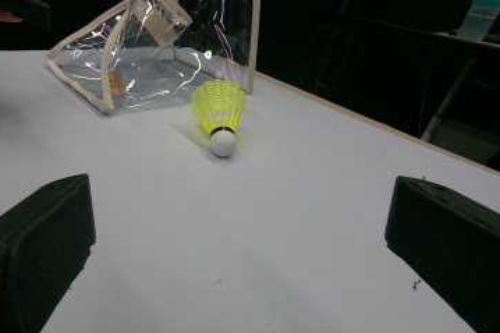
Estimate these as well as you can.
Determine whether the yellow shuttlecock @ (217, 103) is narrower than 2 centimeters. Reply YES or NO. NO
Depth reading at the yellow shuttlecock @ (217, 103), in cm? I'd estimate 32.5 centimeters.
